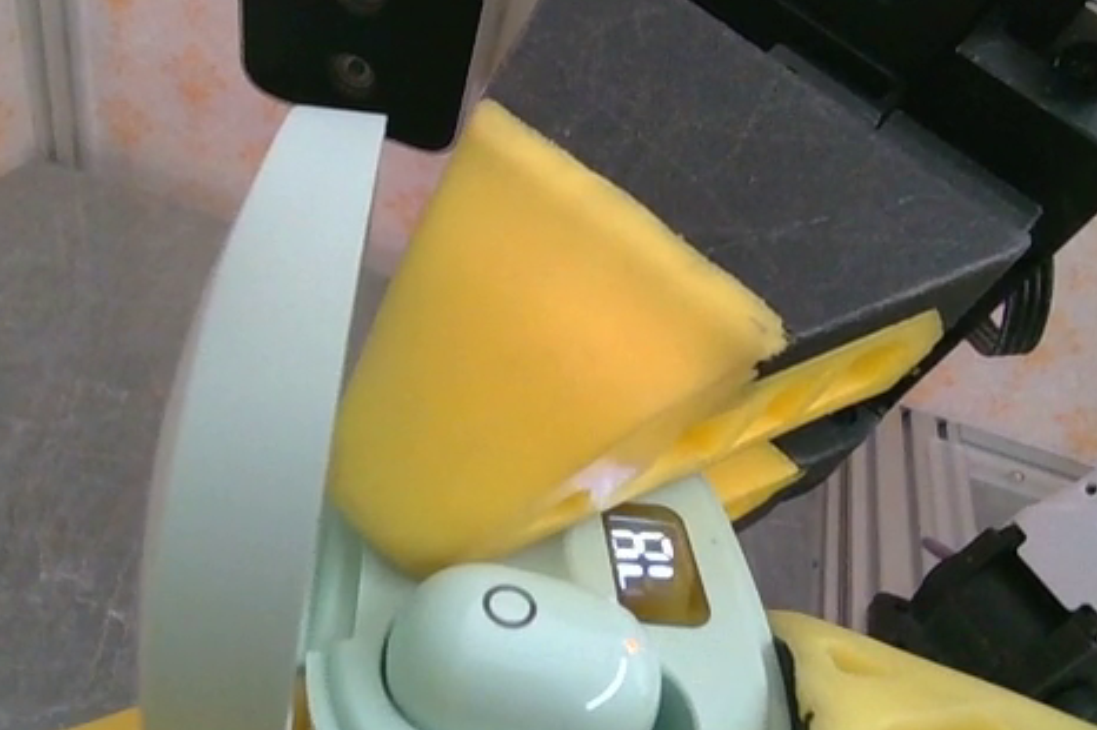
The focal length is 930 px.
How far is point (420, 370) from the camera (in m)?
0.080
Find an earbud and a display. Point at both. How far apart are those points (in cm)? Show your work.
Earbud: at (512, 662), depth ≈ 6.4 cm
Display: at (660, 587), depth ≈ 8.2 cm
Offset across the image ≈ 1.3 cm
Depth offset = 8.2 - 6.4 = 1.8 cm
Straight-line distance = √(offset across the image² + depth offset²) = √(1.3² + 1.8²) = 2.2 cm
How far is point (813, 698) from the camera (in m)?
0.070
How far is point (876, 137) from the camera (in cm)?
9.0
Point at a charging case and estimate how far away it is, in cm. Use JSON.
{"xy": [267, 596], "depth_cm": 5.6}
